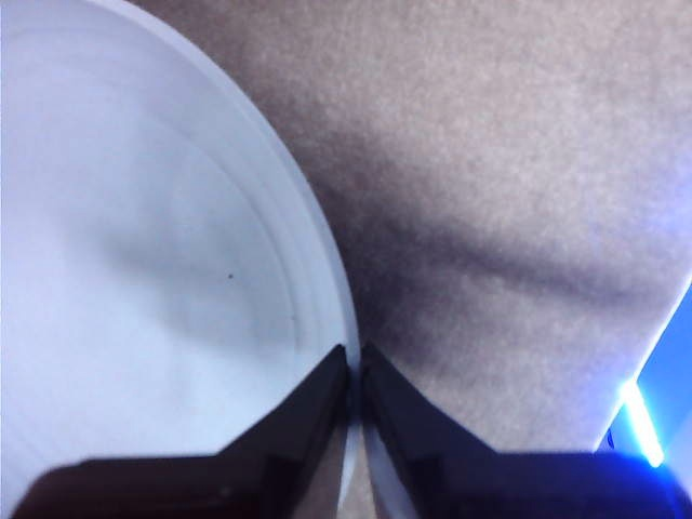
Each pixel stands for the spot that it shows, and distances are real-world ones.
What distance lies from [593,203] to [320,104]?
8.4 cm

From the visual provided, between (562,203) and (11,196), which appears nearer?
(562,203)

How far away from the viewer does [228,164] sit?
142mm

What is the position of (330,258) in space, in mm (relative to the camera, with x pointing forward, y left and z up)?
(141, 7, 0)

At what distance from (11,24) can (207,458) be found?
5.91 inches

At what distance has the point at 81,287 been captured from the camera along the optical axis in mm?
165

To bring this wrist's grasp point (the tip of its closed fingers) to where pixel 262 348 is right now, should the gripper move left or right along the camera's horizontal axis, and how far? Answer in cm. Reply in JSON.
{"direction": "left", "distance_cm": 3.0}

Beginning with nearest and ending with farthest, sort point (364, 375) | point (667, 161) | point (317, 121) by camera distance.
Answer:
point (364, 375)
point (667, 161)
point (317, 121)

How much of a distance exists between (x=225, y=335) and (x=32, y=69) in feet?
0.322

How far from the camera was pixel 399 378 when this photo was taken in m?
0.106

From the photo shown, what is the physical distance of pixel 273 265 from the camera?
0.479ft

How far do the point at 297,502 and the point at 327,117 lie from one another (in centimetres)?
11.2

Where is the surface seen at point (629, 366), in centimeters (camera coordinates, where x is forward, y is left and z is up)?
(14.3, -8.0, -3.1)

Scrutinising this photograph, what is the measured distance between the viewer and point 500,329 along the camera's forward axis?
151 millimetres

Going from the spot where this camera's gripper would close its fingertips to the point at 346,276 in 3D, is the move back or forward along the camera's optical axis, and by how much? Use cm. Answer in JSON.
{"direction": "forward", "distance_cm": 3.2}

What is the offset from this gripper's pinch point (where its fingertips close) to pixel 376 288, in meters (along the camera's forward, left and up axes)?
(0.035, -0.006, 0.021)

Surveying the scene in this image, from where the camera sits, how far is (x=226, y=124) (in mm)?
138

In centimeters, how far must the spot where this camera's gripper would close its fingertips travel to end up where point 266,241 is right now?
4.9

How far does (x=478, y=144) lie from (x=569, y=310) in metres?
0.056

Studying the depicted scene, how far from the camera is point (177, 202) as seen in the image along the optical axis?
15.0 cm

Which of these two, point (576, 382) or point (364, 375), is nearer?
point (364, 375)

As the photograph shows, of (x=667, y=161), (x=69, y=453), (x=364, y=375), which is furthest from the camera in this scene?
(x=69, y=453)

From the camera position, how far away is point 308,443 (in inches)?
3.21

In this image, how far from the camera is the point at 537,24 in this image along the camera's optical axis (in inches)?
5.25

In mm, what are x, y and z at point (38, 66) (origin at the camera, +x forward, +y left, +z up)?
(146, 94, 57)

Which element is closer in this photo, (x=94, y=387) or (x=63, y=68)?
(x=63, y=68)

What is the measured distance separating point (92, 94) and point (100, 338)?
79mm
